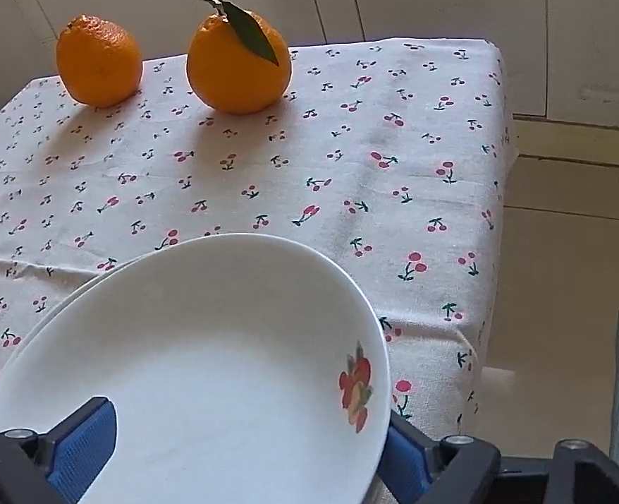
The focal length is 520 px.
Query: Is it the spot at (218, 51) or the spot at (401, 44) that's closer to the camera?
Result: The spot at (218, 51).
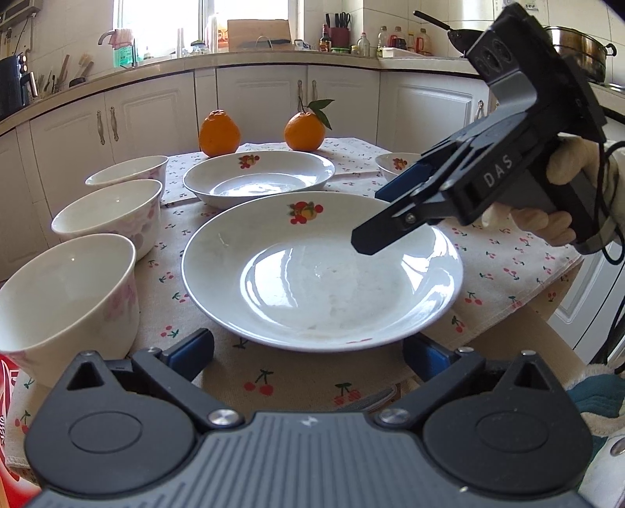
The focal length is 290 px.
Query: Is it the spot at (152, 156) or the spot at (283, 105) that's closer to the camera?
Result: The spot at (152, 156).
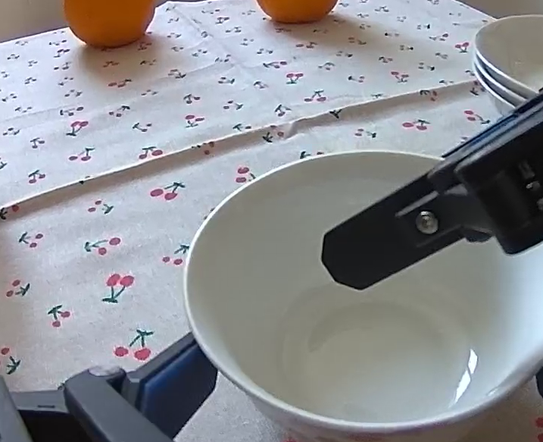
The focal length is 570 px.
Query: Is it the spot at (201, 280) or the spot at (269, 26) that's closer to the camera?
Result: The spot at (201, 280).
